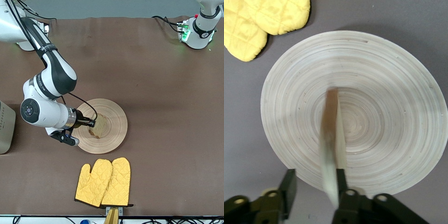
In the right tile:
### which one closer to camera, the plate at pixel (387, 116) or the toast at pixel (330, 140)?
toast

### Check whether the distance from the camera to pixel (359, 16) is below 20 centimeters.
No.

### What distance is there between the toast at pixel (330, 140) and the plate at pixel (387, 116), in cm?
14.4

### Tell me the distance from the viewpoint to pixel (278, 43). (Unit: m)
0.304

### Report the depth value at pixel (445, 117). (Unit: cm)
25.0

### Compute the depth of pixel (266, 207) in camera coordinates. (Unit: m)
0.098

